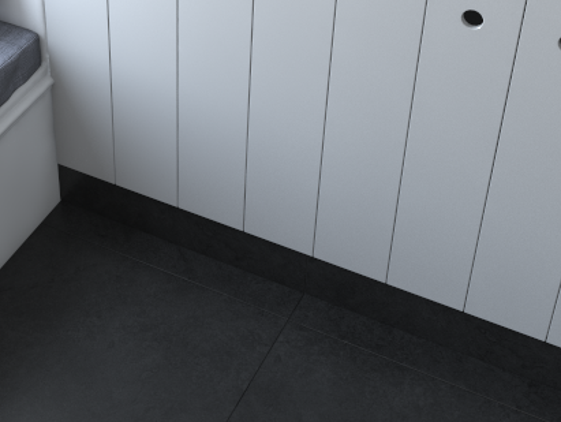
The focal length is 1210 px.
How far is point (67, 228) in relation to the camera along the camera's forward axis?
2670 millimetres

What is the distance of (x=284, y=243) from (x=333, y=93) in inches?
16.4

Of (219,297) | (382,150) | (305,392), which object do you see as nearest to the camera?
(382,150)

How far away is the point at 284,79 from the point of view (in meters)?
2.23

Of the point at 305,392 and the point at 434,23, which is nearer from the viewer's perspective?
the point at 434,23

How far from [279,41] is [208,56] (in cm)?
16

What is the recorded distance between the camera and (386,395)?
240 cm

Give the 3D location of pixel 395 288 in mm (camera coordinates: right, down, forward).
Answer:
(220, 148, 2455)

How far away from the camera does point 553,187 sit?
2134 millimetres

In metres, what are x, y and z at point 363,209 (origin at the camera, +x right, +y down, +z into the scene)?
(0.16, -0.01, 2.35)

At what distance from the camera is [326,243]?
96.3 inches

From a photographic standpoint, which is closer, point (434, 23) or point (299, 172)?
point (434, 23)

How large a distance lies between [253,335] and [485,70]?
763 millimetres

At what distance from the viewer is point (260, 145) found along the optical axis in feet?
7.73

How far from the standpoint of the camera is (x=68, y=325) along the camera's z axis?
2.47 meters

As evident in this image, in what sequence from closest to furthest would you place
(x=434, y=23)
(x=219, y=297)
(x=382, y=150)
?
(x=434, y=23), (x=382, y=150), (x=219, y=297)

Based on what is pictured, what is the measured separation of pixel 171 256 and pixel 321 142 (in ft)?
1.69

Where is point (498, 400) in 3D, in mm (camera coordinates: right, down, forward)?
(402, 349, 2411)

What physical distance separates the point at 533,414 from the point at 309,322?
1.47 feet

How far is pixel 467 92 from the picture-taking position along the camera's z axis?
6.83 ft

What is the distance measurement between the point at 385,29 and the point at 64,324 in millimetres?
912

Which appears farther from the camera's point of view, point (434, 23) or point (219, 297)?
point (219, 297)

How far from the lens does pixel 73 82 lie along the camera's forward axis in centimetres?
247
